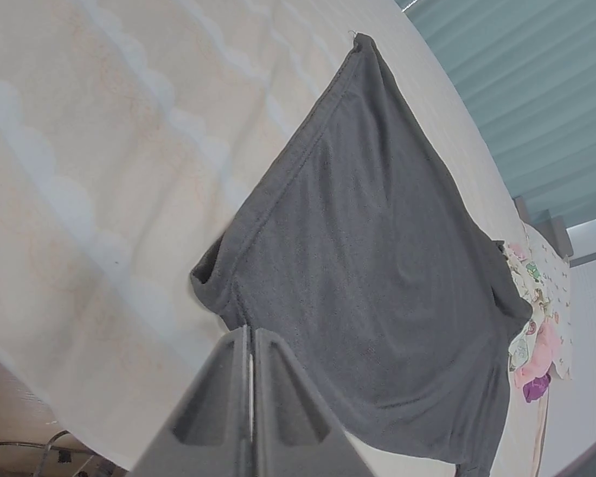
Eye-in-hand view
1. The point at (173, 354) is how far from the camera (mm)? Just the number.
112
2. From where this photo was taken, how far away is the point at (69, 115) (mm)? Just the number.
93
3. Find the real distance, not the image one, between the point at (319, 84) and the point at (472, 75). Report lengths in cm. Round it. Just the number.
155
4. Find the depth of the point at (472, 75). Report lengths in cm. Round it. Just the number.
126
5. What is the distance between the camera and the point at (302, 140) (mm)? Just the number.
199
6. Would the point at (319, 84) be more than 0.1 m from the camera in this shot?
yes
